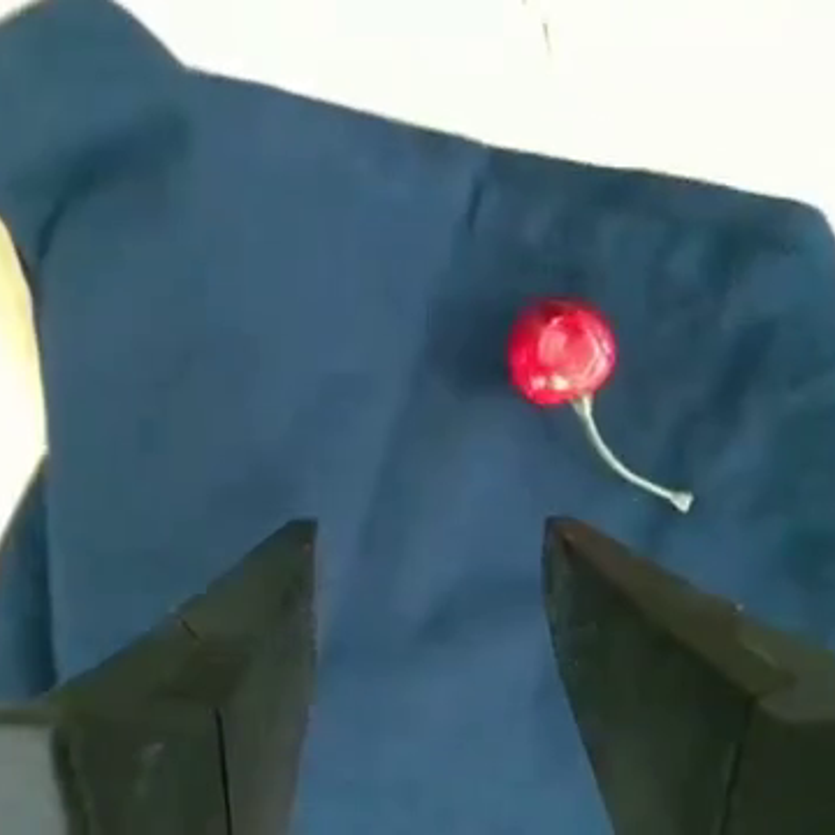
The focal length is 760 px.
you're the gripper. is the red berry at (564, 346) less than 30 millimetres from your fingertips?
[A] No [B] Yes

A

